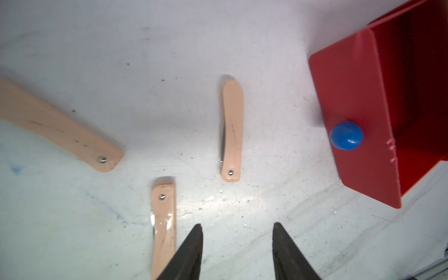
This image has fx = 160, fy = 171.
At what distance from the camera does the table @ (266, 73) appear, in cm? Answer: roughly 17.7cm
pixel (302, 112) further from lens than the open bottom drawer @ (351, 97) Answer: yes
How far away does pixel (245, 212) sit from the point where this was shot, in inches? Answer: roughly 7.6in
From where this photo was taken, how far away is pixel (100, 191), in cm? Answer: roughly 13.7cm
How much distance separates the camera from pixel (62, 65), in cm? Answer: roughly 11.8cm
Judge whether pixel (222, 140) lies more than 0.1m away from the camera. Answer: yes
